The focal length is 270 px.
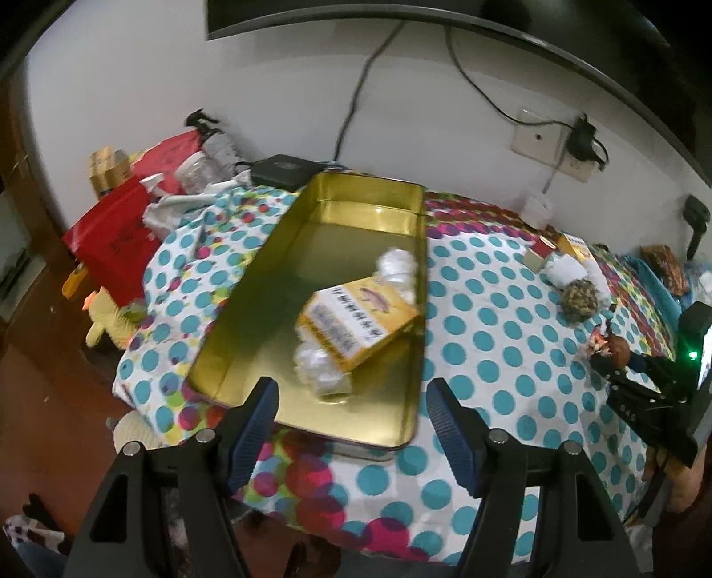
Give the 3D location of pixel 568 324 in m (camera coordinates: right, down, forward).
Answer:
(0.274, 0.022, 0.265)

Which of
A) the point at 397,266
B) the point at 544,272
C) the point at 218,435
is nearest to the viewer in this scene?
the point at 218,435

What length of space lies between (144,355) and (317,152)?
0.453 metres

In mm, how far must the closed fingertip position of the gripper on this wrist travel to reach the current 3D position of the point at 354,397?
90

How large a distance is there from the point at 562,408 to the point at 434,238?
0.885 ft

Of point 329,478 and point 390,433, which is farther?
point 390,433

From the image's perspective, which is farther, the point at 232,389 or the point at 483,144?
the point at 483,144

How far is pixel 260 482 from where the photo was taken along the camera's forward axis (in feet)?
0.539

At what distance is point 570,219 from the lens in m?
0.394

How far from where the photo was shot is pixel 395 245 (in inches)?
13.26

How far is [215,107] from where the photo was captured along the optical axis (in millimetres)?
411

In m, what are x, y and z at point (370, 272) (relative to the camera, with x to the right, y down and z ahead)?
(0.021, -0.038, 0.304)

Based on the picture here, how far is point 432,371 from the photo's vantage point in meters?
0.229

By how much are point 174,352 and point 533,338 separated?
0.379 metres

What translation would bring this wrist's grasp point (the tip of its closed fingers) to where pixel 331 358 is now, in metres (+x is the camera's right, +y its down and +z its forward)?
(-0.014, 0.002, 0.058)

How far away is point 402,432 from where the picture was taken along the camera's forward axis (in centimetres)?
19.1

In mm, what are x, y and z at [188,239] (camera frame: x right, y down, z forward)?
(-234, -96, 333)

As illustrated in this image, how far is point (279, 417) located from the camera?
0.650 feet

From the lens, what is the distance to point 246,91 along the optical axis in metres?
0.381

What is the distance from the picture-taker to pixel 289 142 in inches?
18.14

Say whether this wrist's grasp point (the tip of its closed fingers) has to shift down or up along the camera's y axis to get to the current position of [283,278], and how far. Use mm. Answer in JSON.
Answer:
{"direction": "up", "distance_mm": 66}

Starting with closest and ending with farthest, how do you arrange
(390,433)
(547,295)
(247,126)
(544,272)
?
(390,433), (547,295), (544,272), (247,126)

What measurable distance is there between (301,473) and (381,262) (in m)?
0.203

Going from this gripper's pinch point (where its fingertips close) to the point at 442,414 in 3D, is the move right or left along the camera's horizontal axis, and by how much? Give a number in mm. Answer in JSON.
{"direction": "right", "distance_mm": 35}

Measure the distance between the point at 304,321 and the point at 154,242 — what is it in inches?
14.20

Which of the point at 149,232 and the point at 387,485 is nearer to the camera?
the point at 387,485

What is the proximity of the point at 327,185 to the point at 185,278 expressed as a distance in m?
0.235
